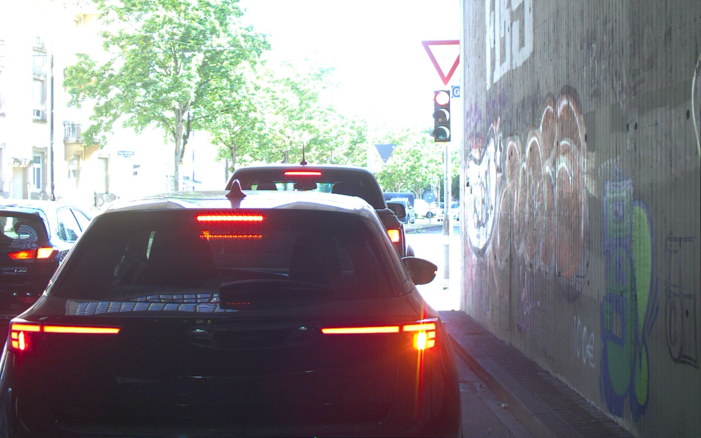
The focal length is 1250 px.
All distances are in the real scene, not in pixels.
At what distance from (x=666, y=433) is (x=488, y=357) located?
4552mm

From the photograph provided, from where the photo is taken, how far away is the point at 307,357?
4293 mm

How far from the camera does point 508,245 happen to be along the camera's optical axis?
12746 millimetres

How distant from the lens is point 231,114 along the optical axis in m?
59.7

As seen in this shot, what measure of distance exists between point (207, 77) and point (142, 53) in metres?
4.19

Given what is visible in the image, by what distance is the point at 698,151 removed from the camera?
20.5ft

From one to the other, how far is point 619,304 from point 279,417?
13.5ft

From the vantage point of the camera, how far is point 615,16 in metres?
8.02

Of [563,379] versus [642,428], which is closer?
[642,428]

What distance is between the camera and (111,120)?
58.8 meters

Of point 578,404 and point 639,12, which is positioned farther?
point 578,404

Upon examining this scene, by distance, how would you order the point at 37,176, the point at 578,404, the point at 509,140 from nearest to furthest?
the point at 578,404, the point at 509,140, the point at 37,176

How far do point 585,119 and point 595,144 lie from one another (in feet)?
1.21

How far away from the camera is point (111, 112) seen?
2325 inches

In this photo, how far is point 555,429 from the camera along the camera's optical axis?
7960mm

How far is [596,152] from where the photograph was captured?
8602mm

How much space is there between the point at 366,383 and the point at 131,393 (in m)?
0.81

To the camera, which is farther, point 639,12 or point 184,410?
point 639,12

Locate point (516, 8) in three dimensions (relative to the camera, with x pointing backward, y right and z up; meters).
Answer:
(-12.15, 1.63, 1.99)

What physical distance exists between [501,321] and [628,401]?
5515 millimetres

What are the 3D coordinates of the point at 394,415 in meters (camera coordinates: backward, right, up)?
(-4.34, 0.16, -0.69)

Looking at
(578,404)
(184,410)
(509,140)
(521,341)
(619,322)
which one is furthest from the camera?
(509,140)

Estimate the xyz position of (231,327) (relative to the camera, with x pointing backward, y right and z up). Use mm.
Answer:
(-4342, -404, -390)
